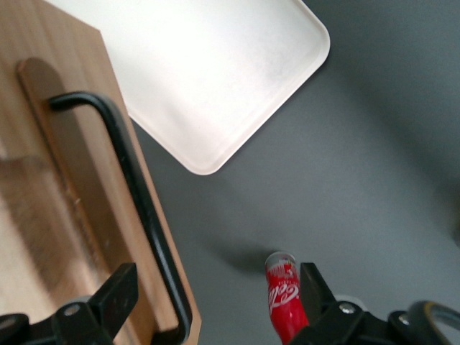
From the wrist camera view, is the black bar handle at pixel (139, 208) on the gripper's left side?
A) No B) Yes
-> B
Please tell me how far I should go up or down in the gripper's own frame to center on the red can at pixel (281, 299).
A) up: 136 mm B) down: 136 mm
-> B
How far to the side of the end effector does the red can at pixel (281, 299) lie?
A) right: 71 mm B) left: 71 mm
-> A
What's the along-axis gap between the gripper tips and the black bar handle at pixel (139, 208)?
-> 7 mm.
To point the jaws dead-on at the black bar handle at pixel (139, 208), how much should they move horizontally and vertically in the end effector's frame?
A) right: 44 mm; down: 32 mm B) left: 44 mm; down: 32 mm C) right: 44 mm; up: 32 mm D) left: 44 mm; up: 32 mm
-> D
